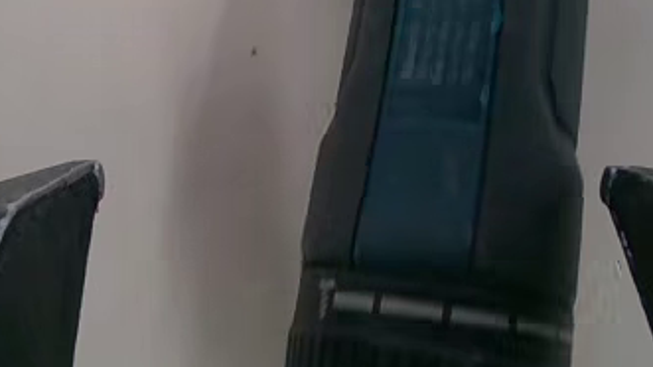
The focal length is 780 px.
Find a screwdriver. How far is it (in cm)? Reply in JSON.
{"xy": [431, 338], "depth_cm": 8.6}
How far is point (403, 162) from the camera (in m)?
0.092
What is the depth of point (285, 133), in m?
0.138
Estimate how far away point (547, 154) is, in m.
0.091
